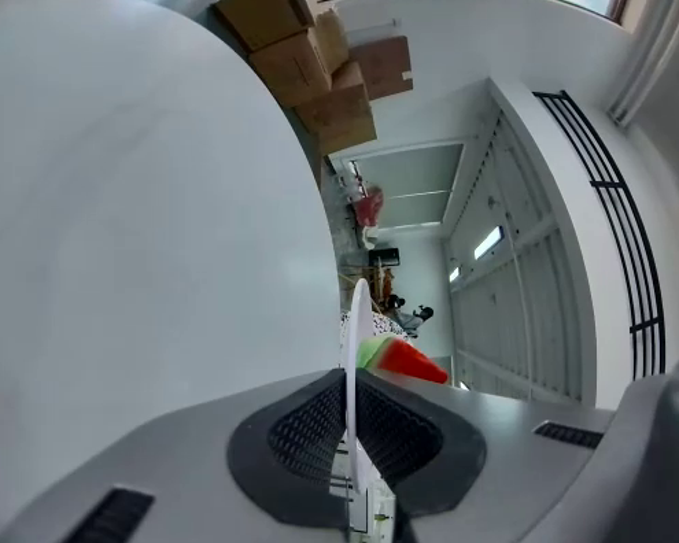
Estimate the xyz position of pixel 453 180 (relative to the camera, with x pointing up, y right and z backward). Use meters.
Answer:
(1.936, 2.398, -3.835)

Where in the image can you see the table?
[113,265]

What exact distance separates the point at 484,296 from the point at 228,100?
4731 mm

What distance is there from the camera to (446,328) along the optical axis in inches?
193.79

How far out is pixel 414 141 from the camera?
288.1cm

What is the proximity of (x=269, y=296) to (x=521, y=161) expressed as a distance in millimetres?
3268

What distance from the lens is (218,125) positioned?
159mm

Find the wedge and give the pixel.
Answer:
(406,361)

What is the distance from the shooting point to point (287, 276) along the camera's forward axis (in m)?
0.257

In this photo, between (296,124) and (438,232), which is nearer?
(296,124)

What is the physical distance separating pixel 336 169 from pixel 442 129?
1.880 m

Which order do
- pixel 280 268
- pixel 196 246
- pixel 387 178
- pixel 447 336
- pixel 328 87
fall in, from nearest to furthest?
1. pixel 196 246
2. pixel 280 268
3. pixel 328 87
4. pixel 387 178
5. pixel 447 336

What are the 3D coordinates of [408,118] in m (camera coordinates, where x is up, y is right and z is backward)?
(2.183, 0.963, -2.467)

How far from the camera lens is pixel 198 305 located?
142 millimetres

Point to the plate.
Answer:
[361, 317]

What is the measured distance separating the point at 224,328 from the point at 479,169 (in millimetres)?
4564

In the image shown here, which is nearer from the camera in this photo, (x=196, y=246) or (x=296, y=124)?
(x=196, y=246)

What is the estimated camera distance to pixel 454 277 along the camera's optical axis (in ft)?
15.677

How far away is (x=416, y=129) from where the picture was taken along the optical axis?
104.06 inches

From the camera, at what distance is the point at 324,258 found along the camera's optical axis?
365 millimetres
